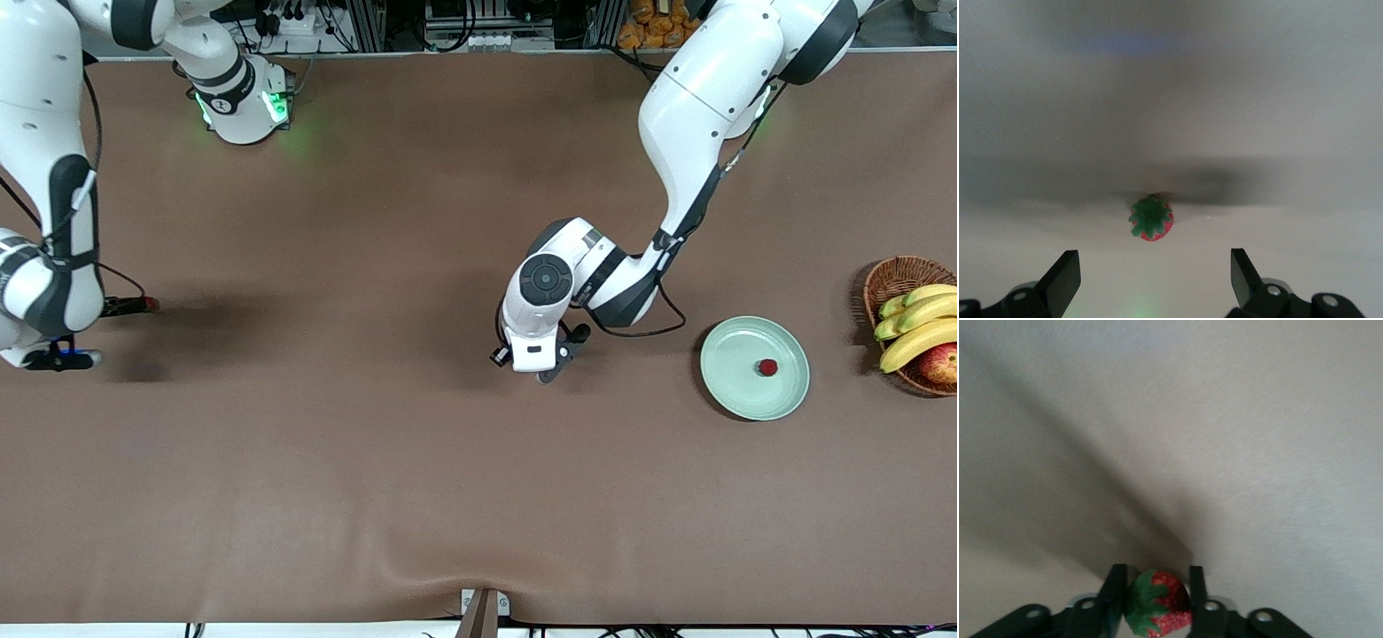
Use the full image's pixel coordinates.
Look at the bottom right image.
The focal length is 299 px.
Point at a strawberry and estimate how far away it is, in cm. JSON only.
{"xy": [1156, 604], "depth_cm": 13.2}
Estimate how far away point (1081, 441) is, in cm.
14.0
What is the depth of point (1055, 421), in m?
0.138
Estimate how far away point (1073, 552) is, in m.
0.154
